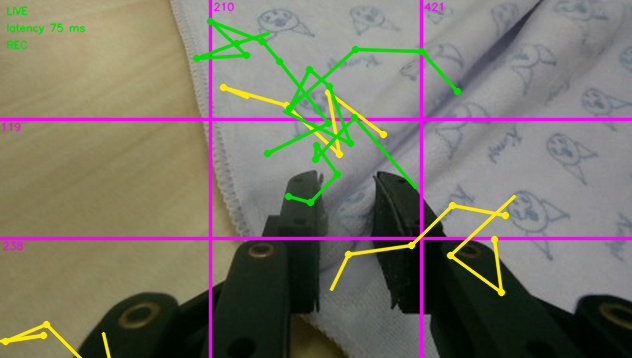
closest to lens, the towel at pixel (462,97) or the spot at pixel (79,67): The spot at pixel (79,67).
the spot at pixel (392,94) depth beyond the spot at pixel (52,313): 5.3 centimetres.
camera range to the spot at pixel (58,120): 11.8 centimetres.
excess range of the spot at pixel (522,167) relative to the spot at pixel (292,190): 5.7 centimetres.
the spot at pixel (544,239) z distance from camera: 12.5 centimetres.
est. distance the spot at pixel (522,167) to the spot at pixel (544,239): 3.7 centimetres.
